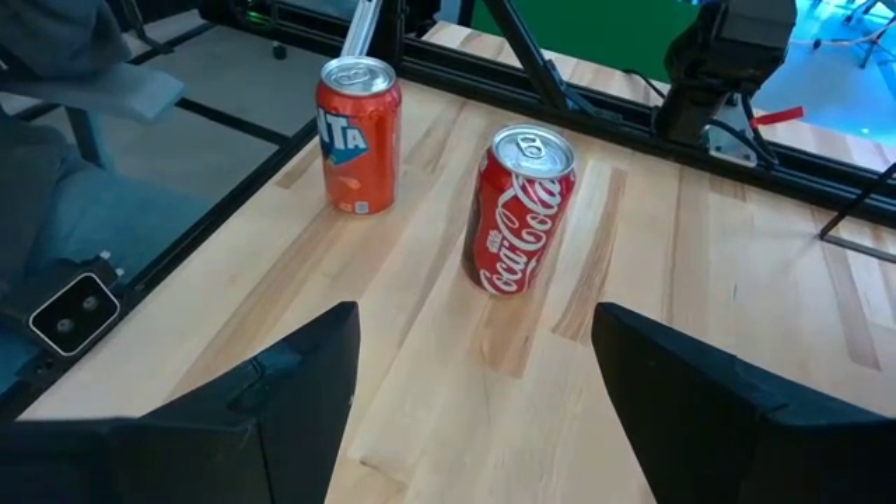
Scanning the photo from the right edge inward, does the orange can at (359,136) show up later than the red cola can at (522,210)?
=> yes
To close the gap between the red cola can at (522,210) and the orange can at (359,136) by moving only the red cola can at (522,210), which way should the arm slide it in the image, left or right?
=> left
